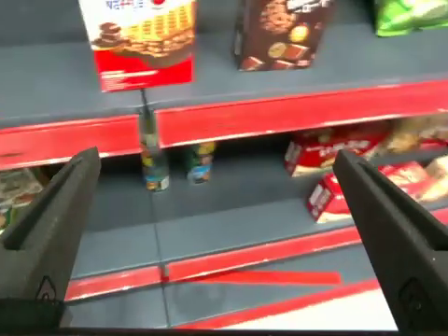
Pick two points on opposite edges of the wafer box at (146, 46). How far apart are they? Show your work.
Physical size: about 10.6 cm
Edge pixels: (91, 46), (193, 46)
Apparent size = 193 - 91 = 102 px
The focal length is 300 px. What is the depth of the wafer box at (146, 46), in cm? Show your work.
Depth = focal length * physical size / apparent size = 300 * 10.6 / 102 = 31.2 cm
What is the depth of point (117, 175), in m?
0.77
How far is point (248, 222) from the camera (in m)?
0.72
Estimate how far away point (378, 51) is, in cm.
42.8
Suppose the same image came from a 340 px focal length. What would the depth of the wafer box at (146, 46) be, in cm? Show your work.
Depth = focal length * physical size / apparent size = 340 * 10.6 / 102 = 35.3 cm
